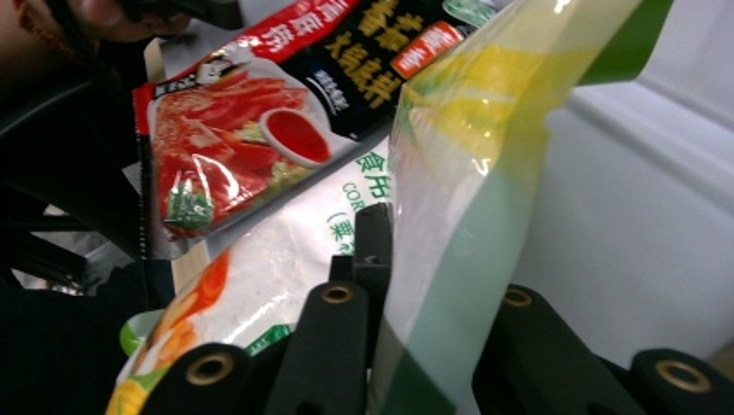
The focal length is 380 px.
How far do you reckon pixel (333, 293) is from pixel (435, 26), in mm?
152 mm
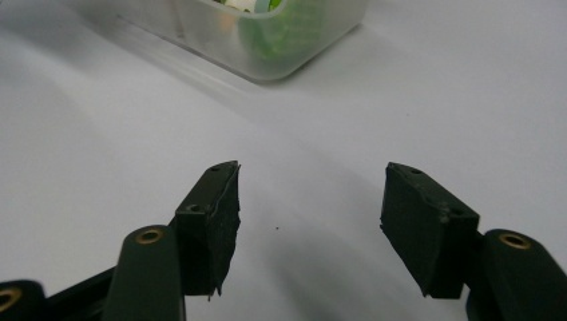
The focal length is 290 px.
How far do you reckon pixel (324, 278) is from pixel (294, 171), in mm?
55 mm
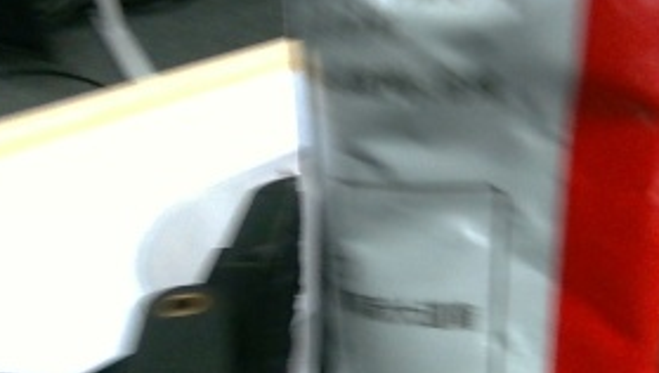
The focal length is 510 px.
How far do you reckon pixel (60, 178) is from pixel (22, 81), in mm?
1330 mm
